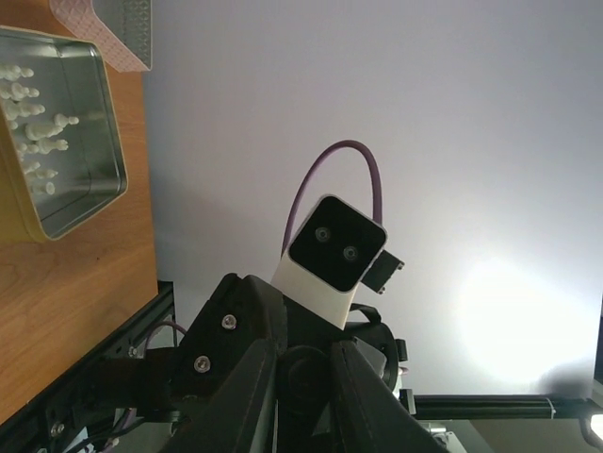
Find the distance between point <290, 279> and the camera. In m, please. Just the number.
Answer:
0.205
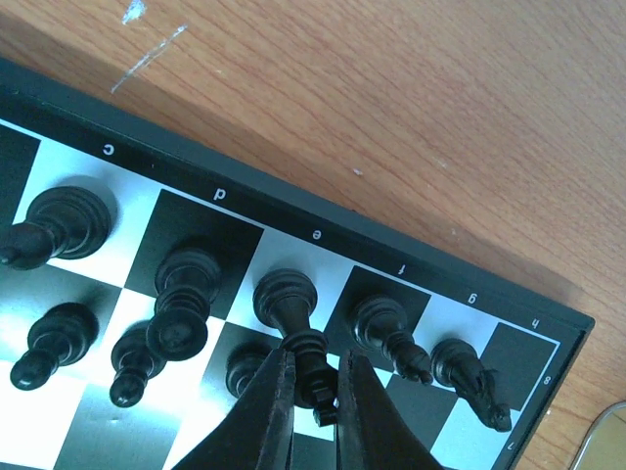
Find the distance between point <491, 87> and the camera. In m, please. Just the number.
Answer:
0.140
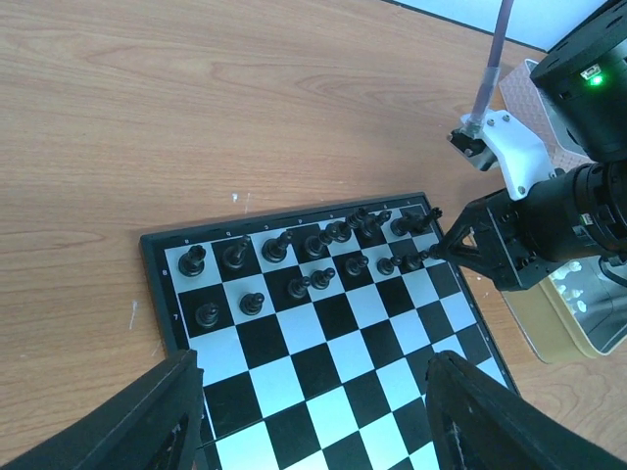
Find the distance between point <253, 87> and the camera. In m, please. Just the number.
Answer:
0.386
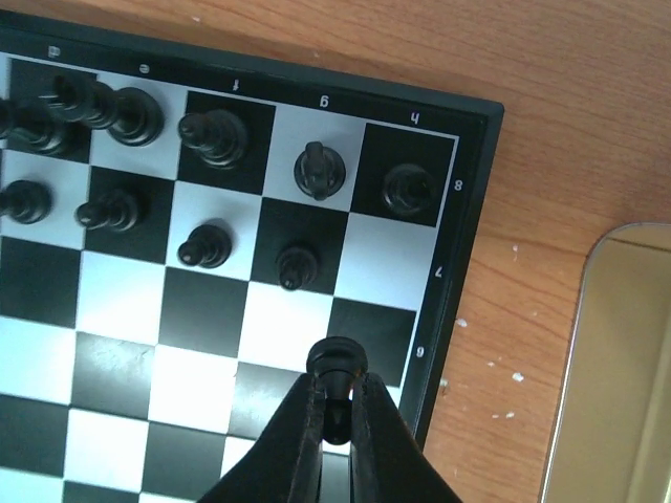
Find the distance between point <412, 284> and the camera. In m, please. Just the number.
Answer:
0.151
